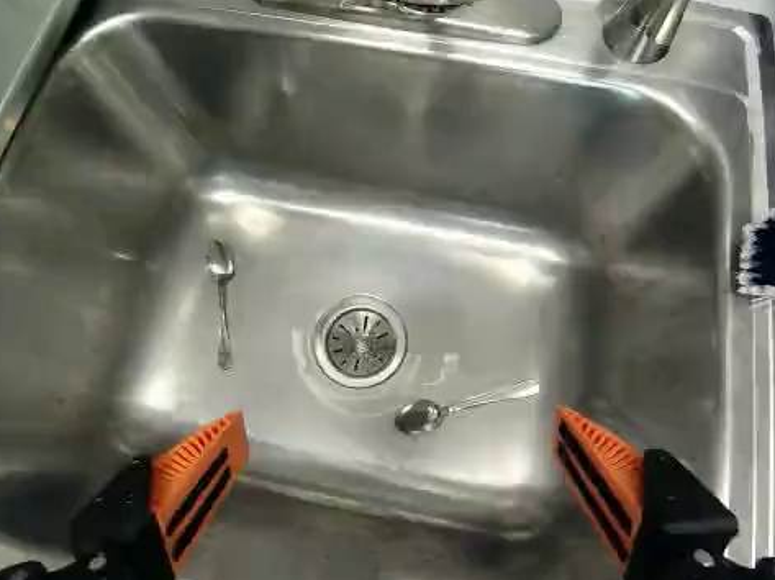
In a list sorted by decreasing x-coordinate, would an object exactly at the image centre come after or before the faucet?
after
If the photo were rotated 180 degrees, would the faucet be to the right or left of the round drain?
left
If a fog effect that thickens with distance were added to this image, which of the faucet or the round drain would look more washed out?
the round drain
Could the gripper sweep through the whole right half of the photo and hit the sink basin @ (525, 210)?
yes
